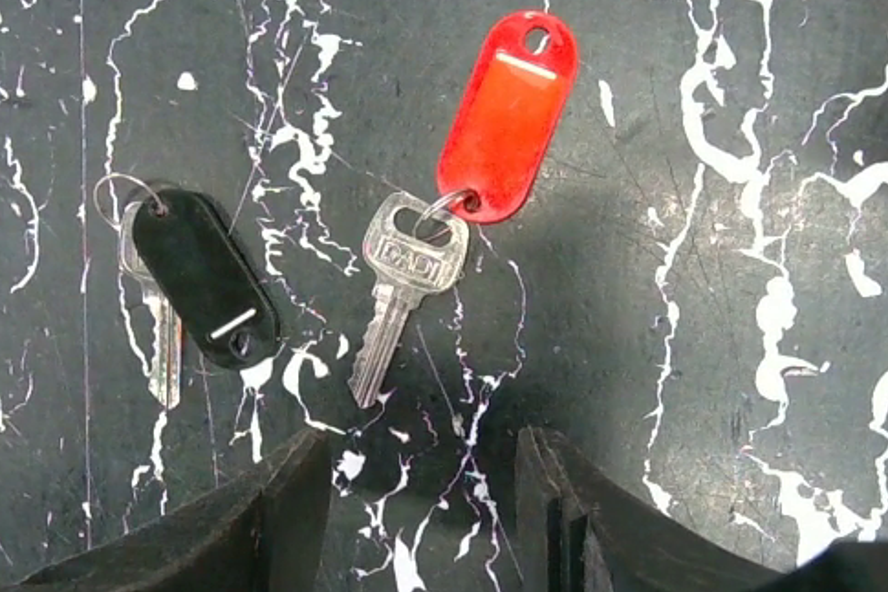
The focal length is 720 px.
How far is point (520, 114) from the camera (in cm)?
16.3
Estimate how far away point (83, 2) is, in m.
0.18
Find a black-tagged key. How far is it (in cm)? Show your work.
Pixel: (185, 244)
Edges: (158, 195), (252, 364)
Apparent size = √((252 - 158)² + (364 - 195)²) = 193 px
True size ≈ 4.8 cm
Depth = focal length · true size / apparent size = 720 · 4.8 / 193 = 17.9 cm
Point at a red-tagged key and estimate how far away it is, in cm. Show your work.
Pixel: (519, 88)
Edges: (466, 219), (547, 14)
Apparent size = √((547 - 466)² + (219 - 14)²) = 220 px
True size ≈ 4.9 cm
Depth = focal length · true size / apparent size = 720 · 4.9 / 220 = 16.0 cm
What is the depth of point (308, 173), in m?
0.17
